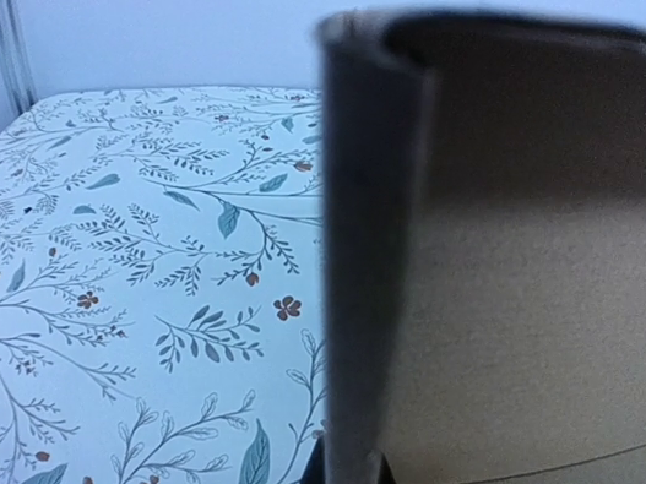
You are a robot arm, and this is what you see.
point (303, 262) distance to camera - 26.8 cm
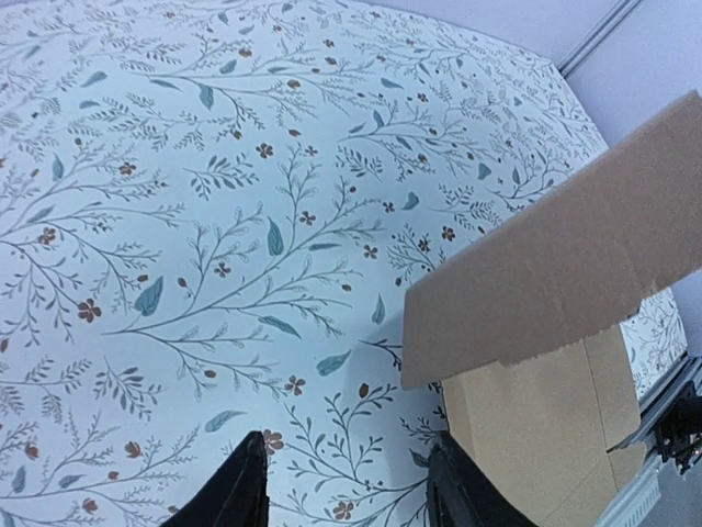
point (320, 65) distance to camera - 41.1 cm
